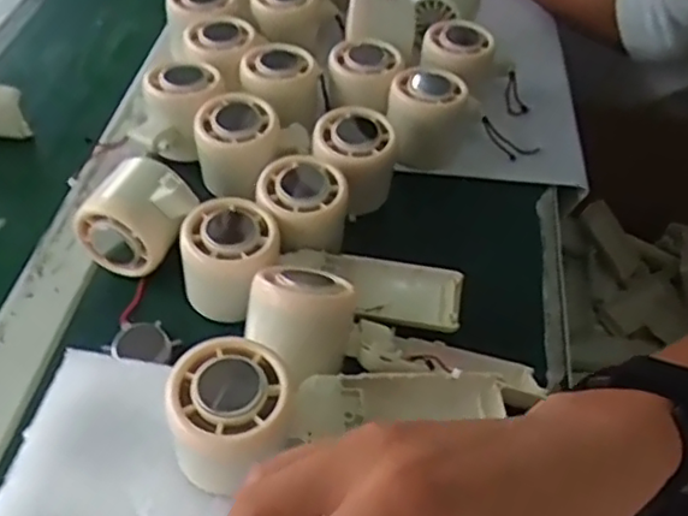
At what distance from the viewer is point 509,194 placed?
0.54 metres

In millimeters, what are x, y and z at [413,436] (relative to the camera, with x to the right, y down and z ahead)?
(23, 58, 242)

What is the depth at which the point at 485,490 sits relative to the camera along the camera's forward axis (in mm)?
232

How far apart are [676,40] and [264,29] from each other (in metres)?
0.35

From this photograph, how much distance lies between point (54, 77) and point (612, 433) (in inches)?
20.80

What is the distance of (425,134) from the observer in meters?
0.52

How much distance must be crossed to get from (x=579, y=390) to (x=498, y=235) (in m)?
0.23

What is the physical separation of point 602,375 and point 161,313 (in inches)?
10.33

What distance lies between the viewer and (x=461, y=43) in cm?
57.0

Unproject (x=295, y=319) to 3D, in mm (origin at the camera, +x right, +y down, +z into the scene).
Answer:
(-24, 30, 363)

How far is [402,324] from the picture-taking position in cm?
42.2

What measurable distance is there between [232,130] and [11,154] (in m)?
0.19

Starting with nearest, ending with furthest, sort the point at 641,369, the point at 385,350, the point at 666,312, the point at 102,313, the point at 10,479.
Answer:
the point at 641,369 → the point at 10,479 → the point at 385,350 → the point at 102,313 → the point at 666,312

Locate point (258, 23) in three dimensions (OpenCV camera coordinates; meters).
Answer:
(-0.071, -0.195, 0.611)

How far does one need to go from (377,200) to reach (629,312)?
427 millimetres

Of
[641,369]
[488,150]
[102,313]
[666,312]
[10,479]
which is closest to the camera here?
[641,369]

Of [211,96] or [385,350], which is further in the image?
[211,96]

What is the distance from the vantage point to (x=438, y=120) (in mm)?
518

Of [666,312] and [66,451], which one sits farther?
[666,312]

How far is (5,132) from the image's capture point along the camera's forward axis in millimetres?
550

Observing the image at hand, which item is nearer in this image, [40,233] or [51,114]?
[40,233]

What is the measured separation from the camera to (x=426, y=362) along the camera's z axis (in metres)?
0.38

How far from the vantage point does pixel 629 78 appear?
743 millimetres
